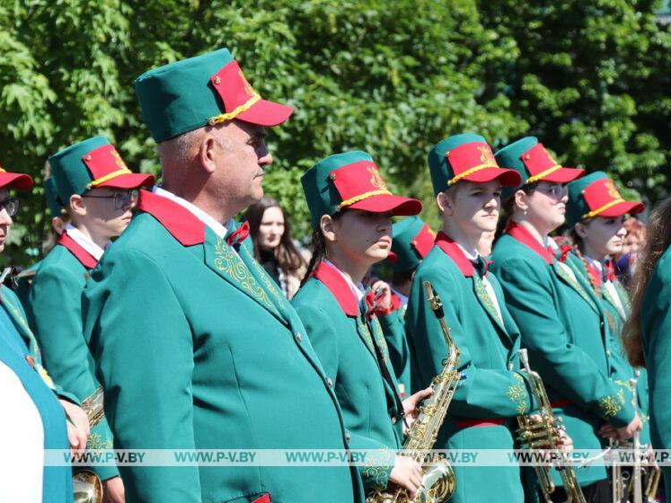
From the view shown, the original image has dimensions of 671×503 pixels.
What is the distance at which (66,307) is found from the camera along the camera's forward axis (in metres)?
11.6

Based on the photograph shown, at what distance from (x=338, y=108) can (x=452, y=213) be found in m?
8.99

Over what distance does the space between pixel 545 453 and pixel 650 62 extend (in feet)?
100.0

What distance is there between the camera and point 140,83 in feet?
24.4

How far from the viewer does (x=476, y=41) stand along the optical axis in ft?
121

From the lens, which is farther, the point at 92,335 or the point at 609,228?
the point at 609,228

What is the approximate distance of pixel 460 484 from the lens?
11018mm

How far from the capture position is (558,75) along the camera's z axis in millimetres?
42112

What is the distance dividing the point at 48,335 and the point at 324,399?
4.68m

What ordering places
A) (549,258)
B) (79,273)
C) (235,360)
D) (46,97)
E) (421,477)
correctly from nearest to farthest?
(235,360)
(421,477)
(79,273)
(549,258)
(46,97)

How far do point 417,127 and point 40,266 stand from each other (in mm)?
11851

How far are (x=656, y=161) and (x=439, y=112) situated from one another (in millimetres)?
17157

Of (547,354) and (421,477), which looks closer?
(421,477)

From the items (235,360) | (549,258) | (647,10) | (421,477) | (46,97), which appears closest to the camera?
(235,360)

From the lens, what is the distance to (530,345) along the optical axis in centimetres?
1361

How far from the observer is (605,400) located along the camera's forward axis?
13546 millimetres

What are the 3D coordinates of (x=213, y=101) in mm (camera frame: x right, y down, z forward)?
(-396, -485, 7237)

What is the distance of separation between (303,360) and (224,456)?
20.5 inches

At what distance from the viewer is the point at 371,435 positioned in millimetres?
9251

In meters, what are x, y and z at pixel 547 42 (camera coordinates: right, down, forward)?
(3.92, -3.86, 41.33)

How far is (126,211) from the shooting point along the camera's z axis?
523 inches

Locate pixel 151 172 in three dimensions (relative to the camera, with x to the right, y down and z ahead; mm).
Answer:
(-1599, -690, 19384)

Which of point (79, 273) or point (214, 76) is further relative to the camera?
point (79, 273)
